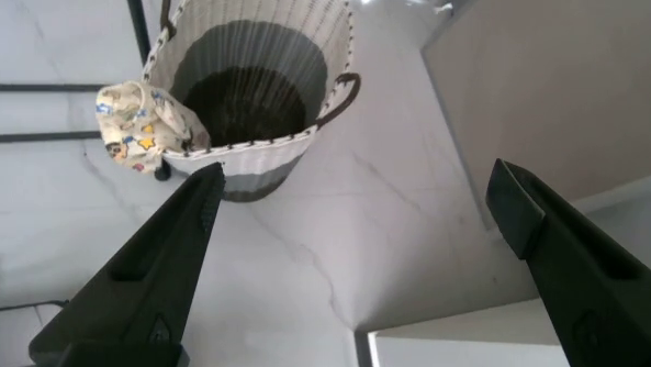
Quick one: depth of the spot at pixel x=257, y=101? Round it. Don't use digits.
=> one hundred seven centimetres
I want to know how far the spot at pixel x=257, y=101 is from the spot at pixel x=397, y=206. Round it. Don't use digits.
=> fifty-five centimetres
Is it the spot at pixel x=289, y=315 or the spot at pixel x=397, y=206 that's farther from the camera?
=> the spot at pixel x=397, y=206
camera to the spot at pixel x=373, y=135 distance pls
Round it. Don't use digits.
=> one hundred twenty-three centimetres
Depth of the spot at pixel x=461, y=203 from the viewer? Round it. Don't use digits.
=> one hundred twenty-five centimetres
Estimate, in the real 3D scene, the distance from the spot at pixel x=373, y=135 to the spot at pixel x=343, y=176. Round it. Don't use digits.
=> twenty centimetres
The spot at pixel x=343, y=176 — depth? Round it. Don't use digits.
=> one hundred thirteen centimetres
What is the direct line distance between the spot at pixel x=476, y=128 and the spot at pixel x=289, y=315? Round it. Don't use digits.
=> eighty-nine centimetres
